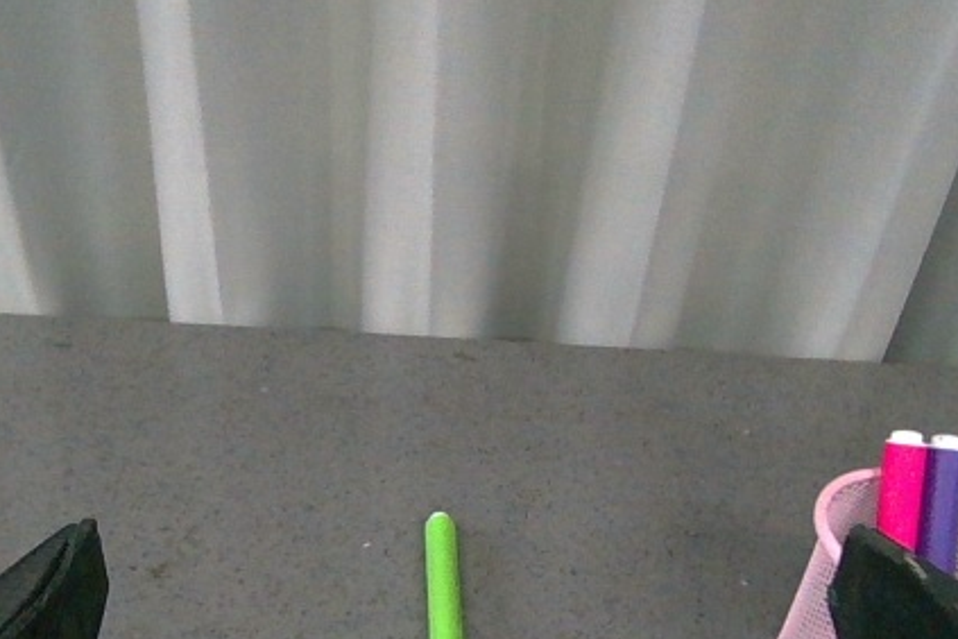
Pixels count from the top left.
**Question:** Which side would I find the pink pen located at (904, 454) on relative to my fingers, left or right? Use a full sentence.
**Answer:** Relative to my fingers, the pink pen located at (904, 454) is on my right.

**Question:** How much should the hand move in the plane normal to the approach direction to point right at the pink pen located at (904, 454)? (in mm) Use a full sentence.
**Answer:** The in-plane displacement from the gripper axis to the pink pen located at (904, 454) amounts to 178 millimeters right and 115 millimeters down.

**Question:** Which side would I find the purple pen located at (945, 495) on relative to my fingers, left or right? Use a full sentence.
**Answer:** Relative to my fingers, the purple pen located at (945, 495) is on my right.

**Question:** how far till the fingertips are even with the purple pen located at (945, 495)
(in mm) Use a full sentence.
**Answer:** In the pointing direction, the distance still to close between the jaws and the purple pen located at (945, 495) is 172 millimeters.

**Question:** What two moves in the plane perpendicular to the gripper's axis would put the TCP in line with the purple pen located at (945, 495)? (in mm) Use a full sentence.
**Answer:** To line the gripper up with the purple pen located at (945, 495) in its own frame, it should move 189 millimeters right and 125 millimeters down.

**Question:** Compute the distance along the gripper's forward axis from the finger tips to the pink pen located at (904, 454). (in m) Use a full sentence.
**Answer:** The pink pen located at (904, 454) lies ahead of the gripper tips, along the gripper axis, by 0.183 meters.

